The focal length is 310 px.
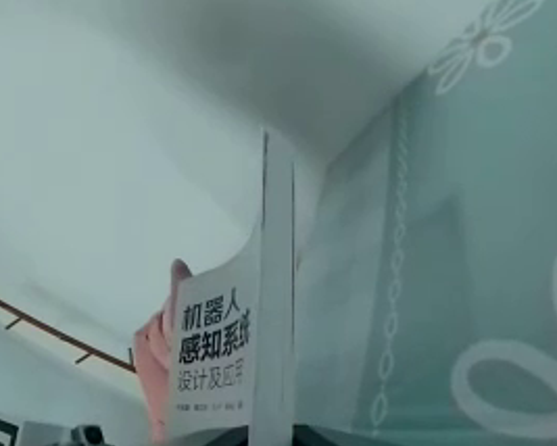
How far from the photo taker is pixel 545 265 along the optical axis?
0.123m

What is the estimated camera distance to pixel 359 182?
0.387m

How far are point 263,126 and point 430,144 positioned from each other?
32.3 cm

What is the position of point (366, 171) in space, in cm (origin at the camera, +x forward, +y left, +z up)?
(38.8, -10.8, 6.5)

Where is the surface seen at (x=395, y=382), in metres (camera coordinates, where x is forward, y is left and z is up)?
(0.184, -0.079, -0.104)

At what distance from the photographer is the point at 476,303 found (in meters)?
0.153

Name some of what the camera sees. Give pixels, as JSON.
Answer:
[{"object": "book", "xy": [215, 347]}]

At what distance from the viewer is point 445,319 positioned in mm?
168

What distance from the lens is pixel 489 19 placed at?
298 mm

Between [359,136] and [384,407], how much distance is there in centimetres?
39.4

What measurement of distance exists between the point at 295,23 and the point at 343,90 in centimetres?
11.7

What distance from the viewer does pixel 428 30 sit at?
36.9 cm

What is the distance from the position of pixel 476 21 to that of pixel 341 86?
0.661ft

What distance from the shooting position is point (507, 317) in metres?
0.137

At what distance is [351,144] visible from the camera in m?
0.493
